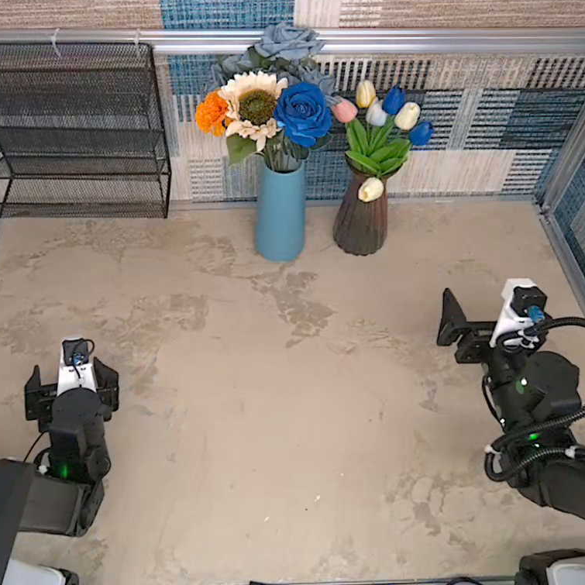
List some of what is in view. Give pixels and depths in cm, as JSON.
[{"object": "deep blue rose", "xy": [306, 111], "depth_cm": 70.6}, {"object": "cream sunflower", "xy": [252, 106], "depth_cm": 78.0}, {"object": "black wire mesh shelf", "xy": [61, 131], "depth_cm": 113.0}]
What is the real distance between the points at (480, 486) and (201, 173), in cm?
76.5
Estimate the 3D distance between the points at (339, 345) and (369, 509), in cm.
27.7
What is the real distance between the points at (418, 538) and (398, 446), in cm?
13.3
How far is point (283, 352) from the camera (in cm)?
101.9
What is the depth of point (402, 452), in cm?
90.4
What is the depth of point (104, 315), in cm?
106.3
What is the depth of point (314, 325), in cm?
105.0
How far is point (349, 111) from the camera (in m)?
0.97
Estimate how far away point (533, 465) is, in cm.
65.3
